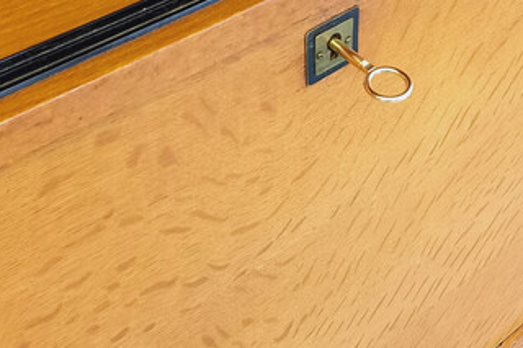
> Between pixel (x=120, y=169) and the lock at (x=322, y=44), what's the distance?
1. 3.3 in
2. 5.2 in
2
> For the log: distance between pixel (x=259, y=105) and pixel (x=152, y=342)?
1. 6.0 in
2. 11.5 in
1
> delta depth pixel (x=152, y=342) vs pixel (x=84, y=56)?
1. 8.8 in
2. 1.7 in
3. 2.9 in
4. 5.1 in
4
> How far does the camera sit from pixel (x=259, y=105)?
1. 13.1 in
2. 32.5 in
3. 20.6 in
2
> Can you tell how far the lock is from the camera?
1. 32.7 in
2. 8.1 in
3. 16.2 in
1
